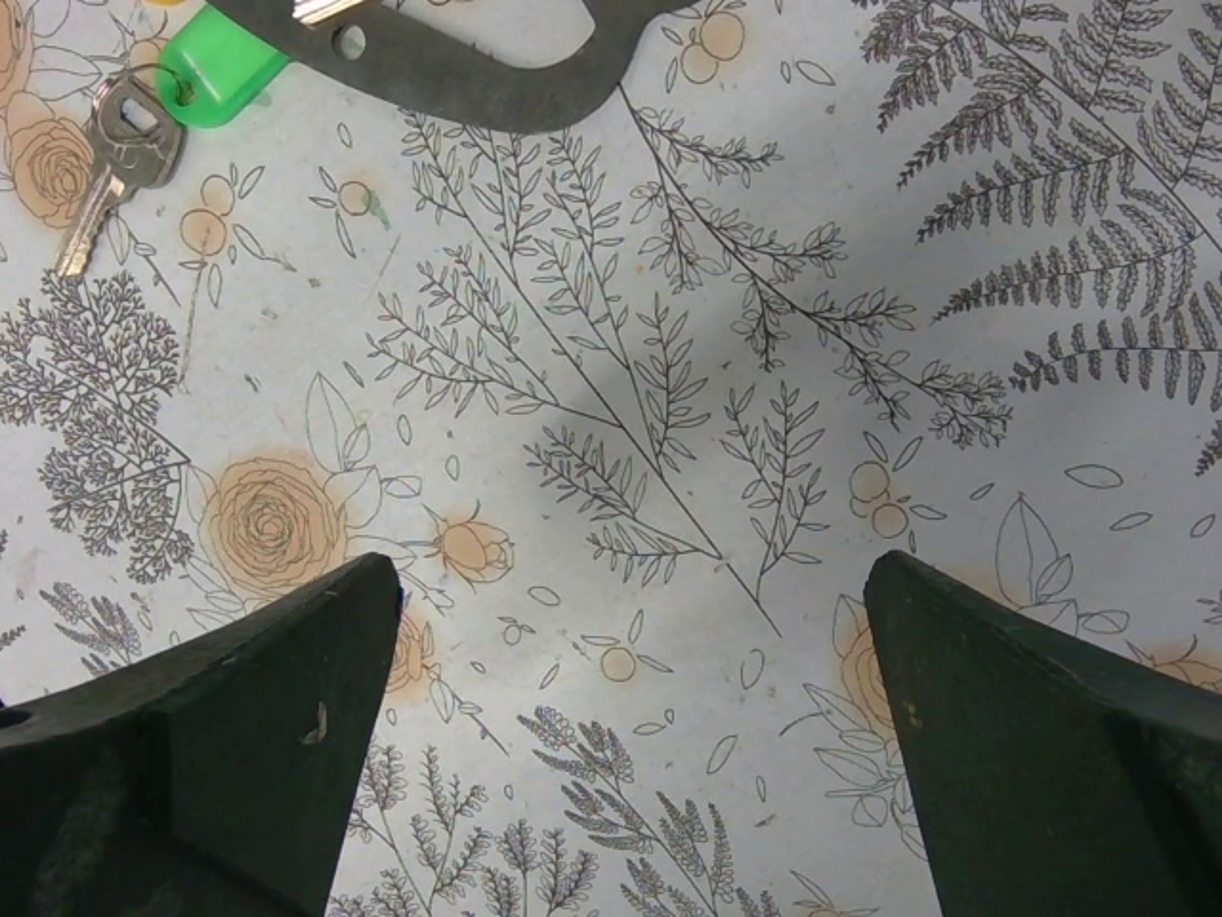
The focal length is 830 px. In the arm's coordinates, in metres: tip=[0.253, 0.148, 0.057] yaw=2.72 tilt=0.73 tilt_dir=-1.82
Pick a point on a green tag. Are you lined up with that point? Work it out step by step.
Green tag: at (220, 58)
Where the gripper would land if lowered straight down: (667, 509)
Gap right in the image ≈ -0.105 m
Gap up in the image ≈ 0.107 m
Image right, in the arm's axes = (cos(yaw), sin(yaw)) = (cos(2.72), sin(2.72)) = (-0.912, 0.409)
Image up, in the arm's axes = (-sin(yaw), cos(yaw)) = (-0.409, -0.912)
Move = gap right · image right + gap up · image up = -0.105 · (-0.912, 0.409) + 0.107 · (-0.409, -0.912) = (0.052, -0.141) m
Target = tip + move = (0.253, 0.148) + (0.052, -0.141) = (0.305, 0.007) m
Distance to move = √(0.052² + (-0.141)²) = 0.150 m
Lined up (within 0.02 m)? 0.150 ≥ 0.02, so no
